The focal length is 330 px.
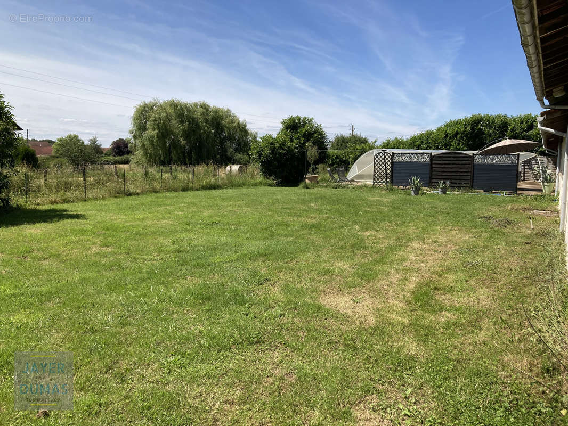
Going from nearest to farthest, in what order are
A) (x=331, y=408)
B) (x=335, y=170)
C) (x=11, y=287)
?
(x=331, y=408) < (x=11, y=287) < (x=335, y=170)

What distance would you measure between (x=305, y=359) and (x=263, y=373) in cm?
36

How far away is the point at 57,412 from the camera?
2035 mm

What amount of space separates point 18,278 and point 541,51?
235 inches

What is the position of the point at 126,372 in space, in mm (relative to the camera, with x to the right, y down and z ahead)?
(-1133, 1148, 2381)

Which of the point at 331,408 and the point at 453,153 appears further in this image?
the point at 453,153

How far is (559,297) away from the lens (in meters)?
3.20

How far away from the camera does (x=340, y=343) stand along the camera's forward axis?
2803 mm

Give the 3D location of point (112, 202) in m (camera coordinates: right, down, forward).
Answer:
(-5.79, -0.35, 11.14)

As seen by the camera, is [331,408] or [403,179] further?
[403,179]

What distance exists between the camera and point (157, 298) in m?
3.57

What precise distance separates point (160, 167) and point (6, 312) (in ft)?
44.7

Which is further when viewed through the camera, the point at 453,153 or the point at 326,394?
the point at 453,153

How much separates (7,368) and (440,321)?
356 centimetres

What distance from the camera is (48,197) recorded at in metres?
10.7

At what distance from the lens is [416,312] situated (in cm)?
335

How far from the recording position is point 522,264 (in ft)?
14.8

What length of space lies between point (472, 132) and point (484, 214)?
18.7 m

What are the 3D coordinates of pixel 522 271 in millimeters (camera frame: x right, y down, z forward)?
(3064, 755, 4242)

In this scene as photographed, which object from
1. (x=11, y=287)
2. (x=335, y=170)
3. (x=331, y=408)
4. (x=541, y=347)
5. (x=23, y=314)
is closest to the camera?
(x=331, y=408)

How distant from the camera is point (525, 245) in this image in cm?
552

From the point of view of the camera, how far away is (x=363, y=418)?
201 centimetres

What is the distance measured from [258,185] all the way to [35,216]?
1159 cm
